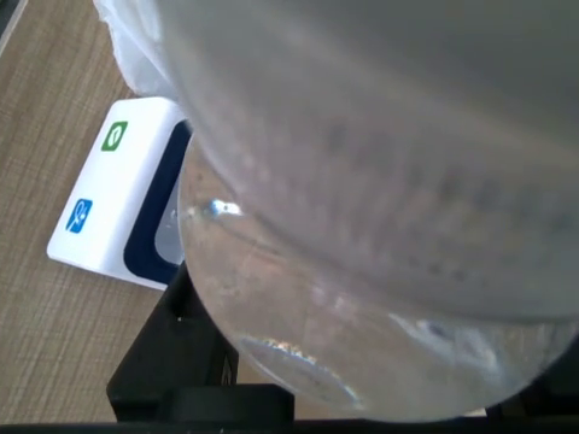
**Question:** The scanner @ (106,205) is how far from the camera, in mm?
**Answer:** 227 mm

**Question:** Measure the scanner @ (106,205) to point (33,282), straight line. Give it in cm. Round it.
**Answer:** 6 cm

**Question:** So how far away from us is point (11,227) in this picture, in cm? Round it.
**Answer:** 22 cm

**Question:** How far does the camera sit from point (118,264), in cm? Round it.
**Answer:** 22 cm

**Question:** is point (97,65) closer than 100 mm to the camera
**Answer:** no

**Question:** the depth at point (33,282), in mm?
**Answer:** 232 mm

